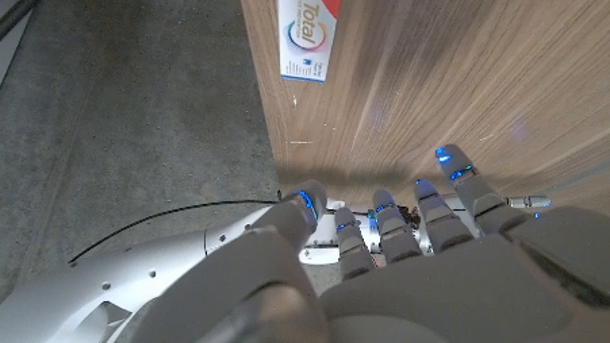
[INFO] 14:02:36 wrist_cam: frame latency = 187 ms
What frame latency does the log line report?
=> The log line reports a frame latency of 187 ms.
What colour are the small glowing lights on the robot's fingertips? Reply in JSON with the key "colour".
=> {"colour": "blue"}
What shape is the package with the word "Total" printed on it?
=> It is a rectangular box.
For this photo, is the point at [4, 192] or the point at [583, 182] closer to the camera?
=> point at [583, 182]
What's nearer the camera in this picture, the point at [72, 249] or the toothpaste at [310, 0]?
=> toothpaste at [310, 0]
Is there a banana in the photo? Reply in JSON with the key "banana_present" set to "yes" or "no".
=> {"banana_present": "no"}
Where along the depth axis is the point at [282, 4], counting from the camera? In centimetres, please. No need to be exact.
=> 18
